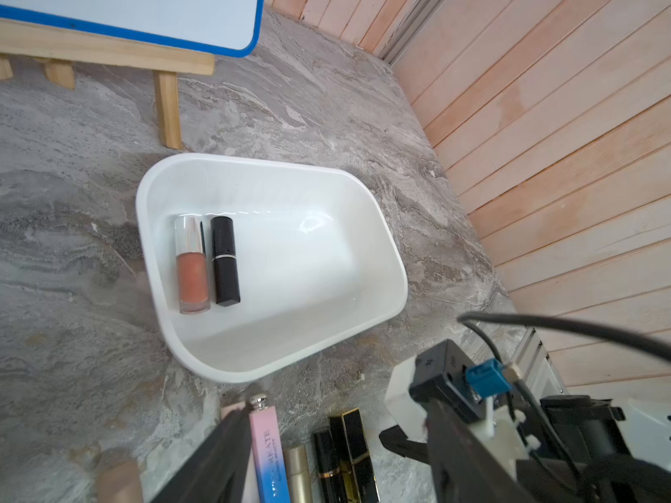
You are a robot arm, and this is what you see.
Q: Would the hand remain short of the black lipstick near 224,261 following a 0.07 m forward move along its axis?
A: Yes.
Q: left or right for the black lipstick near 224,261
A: Left.
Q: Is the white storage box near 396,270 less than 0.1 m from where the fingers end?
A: No.
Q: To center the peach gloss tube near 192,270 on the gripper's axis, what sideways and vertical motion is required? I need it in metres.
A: 0.115 m to the left, then 0.021 m down.
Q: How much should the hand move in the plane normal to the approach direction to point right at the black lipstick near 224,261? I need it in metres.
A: 0.097 m to the left, then 0.023 m down.
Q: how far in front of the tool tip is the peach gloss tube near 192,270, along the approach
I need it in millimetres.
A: 132 mm.
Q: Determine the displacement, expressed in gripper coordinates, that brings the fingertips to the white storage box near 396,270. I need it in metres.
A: 0.065 m to the right, then 0.067 m down, then 0.213 m forward.
